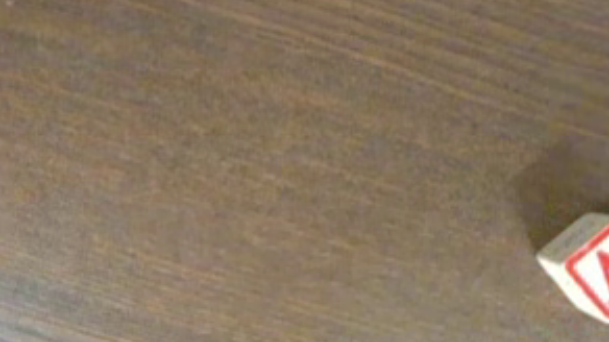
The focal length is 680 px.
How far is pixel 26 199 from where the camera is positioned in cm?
29.2

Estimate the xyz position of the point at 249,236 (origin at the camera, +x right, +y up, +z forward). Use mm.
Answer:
(-24, -28, 291)

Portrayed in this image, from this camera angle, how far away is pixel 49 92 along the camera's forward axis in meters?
0.292

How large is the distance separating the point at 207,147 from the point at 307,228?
0.055 m

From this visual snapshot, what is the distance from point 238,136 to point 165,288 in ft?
0.240

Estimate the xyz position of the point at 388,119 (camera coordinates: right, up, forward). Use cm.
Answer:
(3.6, 2.2, 29.0)

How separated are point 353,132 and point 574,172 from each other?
94mm

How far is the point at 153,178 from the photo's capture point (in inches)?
11.47

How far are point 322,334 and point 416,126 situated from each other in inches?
3.84

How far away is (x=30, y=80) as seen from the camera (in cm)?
29.3

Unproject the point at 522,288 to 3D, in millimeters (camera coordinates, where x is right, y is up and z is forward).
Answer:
(92, -50, 289)

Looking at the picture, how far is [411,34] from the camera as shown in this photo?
290 millimetres

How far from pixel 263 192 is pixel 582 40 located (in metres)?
0.149

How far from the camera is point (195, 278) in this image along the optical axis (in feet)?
0.954

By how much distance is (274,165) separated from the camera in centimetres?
29.0

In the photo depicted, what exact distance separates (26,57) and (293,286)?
15.3 cm

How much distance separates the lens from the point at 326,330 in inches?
11.41

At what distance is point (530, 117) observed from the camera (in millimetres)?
289
